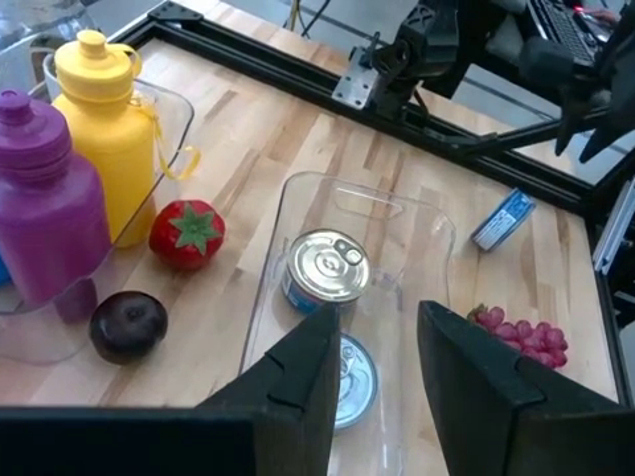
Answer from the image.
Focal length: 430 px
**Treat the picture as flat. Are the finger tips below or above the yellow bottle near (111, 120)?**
Below.

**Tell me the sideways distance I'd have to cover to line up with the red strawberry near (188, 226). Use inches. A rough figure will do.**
left: 6

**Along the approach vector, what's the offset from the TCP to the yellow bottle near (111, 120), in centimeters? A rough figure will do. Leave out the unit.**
23

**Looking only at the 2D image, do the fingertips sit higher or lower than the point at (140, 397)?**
Higher.

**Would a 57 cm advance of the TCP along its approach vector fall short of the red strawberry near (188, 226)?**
No.

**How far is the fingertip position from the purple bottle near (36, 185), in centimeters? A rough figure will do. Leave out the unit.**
25

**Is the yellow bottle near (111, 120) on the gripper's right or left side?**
left

